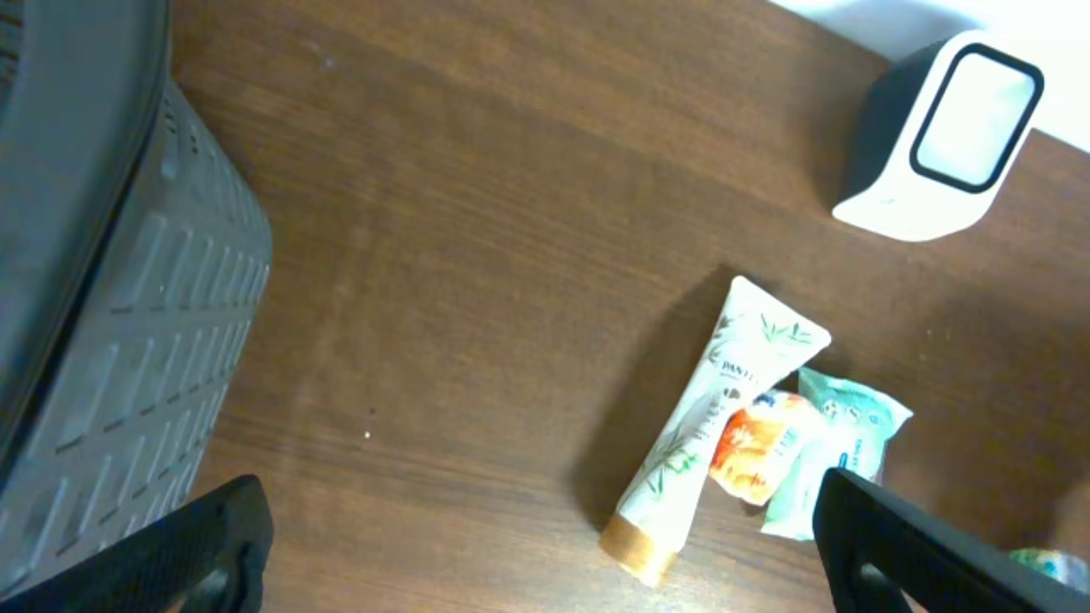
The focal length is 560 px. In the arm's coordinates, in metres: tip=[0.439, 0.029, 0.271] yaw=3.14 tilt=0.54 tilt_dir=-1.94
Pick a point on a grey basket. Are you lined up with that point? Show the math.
Grey basket: at (114, 377)
Where the gripper would land: (457, 376)
Offset right in the picture ≈ -0.105 m
Offset up in the picture ≈ 0.017 m
Picture right, in the arm's axes = (cos(yaw), sin(yaw)) = (cos(3.14), sin(3.14)) = (-1.000, 0.002)
Picture up, in the arm's axes = (-sin(yaw), cos(yaw)) = (-0.002, -1.000)
Move = offset right * picture right + offset up * picture up = -0.105 * (-1.000, 0.002) + 0.017 * (-0.002, -1.000) = (0.105, -0.017) m
New position = tip + move = (0.439, 0.029) + (0.105, -0.017) = (0.544, 0.012) m
Length of the move = sqrt(0.105^2 + (-0.017)^2) = 0.106 m
Lined up (within 0.02 m)? 0.106 >= 0.02, so no
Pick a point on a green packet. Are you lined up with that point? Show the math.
Green packet: at (864, 414)
Where the gripper would land: (457, 376)
Offset right in the picture ≈ 0.277 m
Offset up in the picture ≈ -0.026 m
Picture right, in the arm's axes = (cos(yaw), sin(yaw)) = (cos(3.14), sin(3.14)) = (-1.000, 0.002)
Picture up, in the arm's axes = (-sin(yaw), cos(yaw)) = (-0.002, -1.000)
Move = offset right * picture right + offset up * picture up = 0.277 * (-1.000, 0.002) + (-0.026) * (-0.002, -1.000) = (-0.277, 0.027) m
New position = tip + move = (0.439, 0.029) + (-0.277, 0.027) = (0.162, 0.056) m
Length of the move = sqrt((-0.277)^2 + 0.027^2) = 0.278 m
Lined up (within 0.02 m)? 0.278 >= 0.02, so no
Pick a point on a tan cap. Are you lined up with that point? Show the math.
Tan cap: at (644, 559)
Where the gripper would land: (457, 376)
Offset right in the picture ≈ 0.116 m
Offset up in the picture ≈ -0.114 m
Picture right, in the arm's axes = (cos(yaw), sin(yaw)) = (cos(3.14), sin(3.14)) = (-1.000, 0.002)
Picture up, in the arm's axes = (-sin(yaw), cos(yaw)) = (-0.002, -1.000)
Move = offset right * picture right + offset up * picture up = 0.116 * (-1.000, 0.002) + (-0.114) * (-0.002, -1.000) = (-0.116, 0.114) m
New position = tip + move = (0.439, 0.029) + (-0.116, 0.114) = (0.323, 0.143) m
Length of the move = sqrt((-0.116)^2 + 0.114^2) = 0.163 m
Lined up (within 0.02 m)? 0.163 >= 0.02, so no
